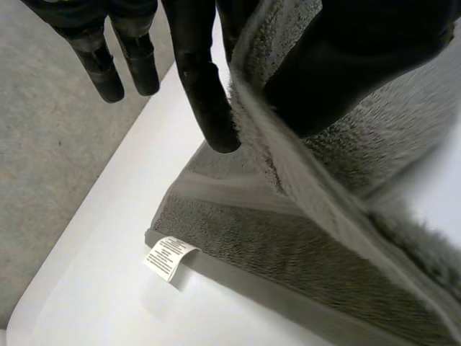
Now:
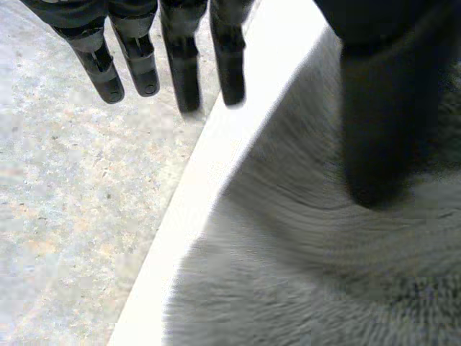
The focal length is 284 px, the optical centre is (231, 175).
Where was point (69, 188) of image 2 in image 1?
[26, 131]
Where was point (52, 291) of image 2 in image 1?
[4, 211]
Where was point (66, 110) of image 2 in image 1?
[29, 64]
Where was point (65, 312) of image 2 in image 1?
[14, 229]
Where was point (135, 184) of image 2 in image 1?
[83, 137]
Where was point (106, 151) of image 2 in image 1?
[62, 106]
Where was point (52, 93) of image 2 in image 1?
[16, 46]
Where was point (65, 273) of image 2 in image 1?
[17, 199]
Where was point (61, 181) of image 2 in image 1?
[19, 124]
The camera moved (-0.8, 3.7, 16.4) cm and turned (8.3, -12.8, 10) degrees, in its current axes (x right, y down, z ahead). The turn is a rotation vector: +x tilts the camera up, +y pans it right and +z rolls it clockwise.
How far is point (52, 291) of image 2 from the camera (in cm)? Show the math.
Same point in image 1: (4, 211)
Lens distortion: small
Without the rotation = (4, 211) rotated by (-8.3, 12.8, -10) degrees = (99, 276)
Disparity in x = 99 - 52 = 47 px
Pixels from centre = 99 - 231 = -132 px
Depth = (focal length × move right - pixels from centre × move ahead) / disparity = (284 × (-0.8) - (-132) × 16.4) / 47 = (-227.2 - (-2164.8)) / 47 = 1937.6 / 47 = 41.2 cm
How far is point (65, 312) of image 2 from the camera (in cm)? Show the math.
Same point in image 1: (14, 229)
Lens distortion: small
Without the rotation = (14, 229) rotated by (-8.3, 12.8, -10) degrees = (108, 292)
Disparity in x = 108 - 65 = 43 px
Pixels from centre = 108 - 231 = -123 px
Depth = (focal length × move right - pixels from centre × move ahead) / disparity = (284 × (-0.8) - (-123) × 16.4) / 43 = (-227.2 - (-2017.2)) / 43 = 1790 / 43 = 41.6 cm
